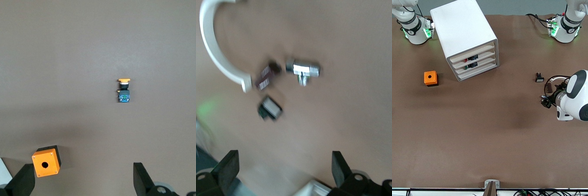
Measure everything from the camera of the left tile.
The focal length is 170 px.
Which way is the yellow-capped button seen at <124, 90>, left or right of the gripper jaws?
right

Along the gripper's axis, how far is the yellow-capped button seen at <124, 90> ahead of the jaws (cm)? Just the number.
39.4

